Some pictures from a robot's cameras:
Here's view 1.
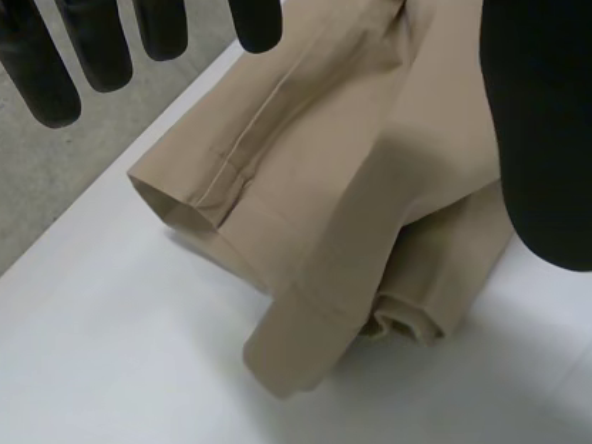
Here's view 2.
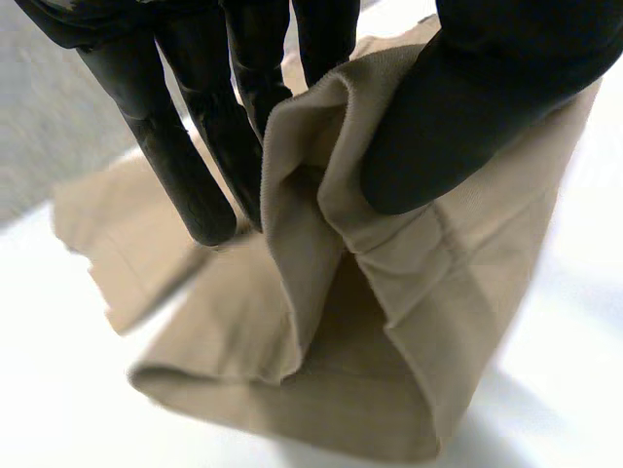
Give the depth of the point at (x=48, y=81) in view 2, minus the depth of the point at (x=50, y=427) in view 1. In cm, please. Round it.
20 centimetres
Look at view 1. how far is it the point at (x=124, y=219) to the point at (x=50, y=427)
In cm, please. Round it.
20 centimetres
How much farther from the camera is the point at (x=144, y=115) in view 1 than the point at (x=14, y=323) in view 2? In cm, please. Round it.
16 centimetres
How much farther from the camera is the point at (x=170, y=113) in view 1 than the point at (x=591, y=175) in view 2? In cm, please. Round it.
21 centimetres
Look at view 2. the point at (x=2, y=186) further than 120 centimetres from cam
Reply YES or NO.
NO
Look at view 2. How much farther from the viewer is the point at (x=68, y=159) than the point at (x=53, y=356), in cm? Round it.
23 centimetres
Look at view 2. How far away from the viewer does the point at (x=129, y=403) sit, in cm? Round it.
38 centimetres
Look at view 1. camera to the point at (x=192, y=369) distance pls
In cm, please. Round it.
38 centimetres
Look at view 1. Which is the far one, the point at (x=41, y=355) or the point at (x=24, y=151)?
The point at (x=24, y=151)
